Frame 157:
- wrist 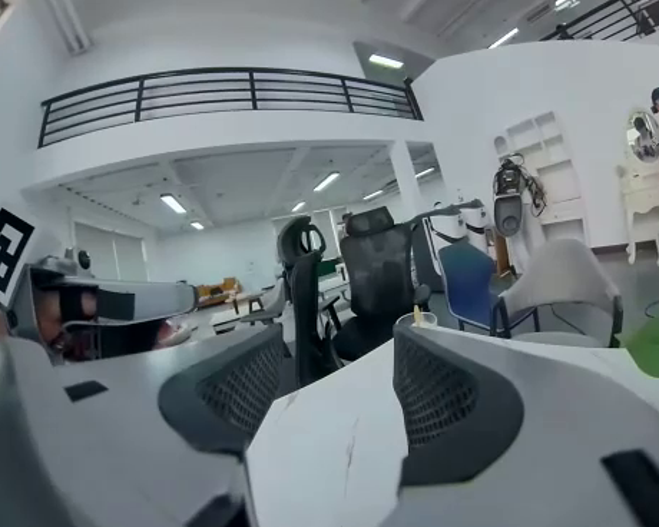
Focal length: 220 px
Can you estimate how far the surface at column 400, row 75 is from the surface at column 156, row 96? 5.96 metres
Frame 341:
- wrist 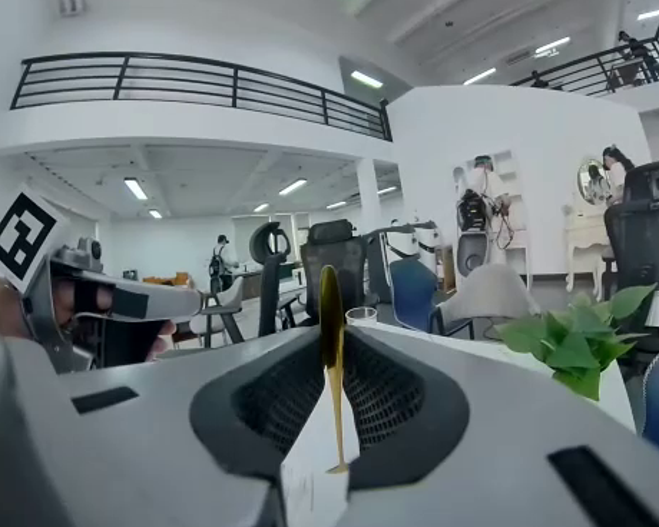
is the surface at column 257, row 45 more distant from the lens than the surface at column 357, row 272 yep
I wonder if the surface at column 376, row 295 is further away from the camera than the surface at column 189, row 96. nope
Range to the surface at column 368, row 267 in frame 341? 3.13 metres
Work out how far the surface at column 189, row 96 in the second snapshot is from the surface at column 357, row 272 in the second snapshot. 2.91 metres
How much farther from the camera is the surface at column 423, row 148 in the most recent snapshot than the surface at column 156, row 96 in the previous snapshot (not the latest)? 1.44 metres
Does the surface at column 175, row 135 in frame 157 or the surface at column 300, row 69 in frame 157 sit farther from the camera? the surface at column 300, row 69 in frame 157
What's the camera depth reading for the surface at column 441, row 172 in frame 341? 3.05 metres
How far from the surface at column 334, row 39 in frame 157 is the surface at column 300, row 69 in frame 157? 1.28 metres
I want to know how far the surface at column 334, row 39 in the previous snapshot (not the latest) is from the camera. 2.77 metres
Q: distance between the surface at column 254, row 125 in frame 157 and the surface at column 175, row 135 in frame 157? 0.92 metres
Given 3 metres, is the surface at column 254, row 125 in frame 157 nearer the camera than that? yep
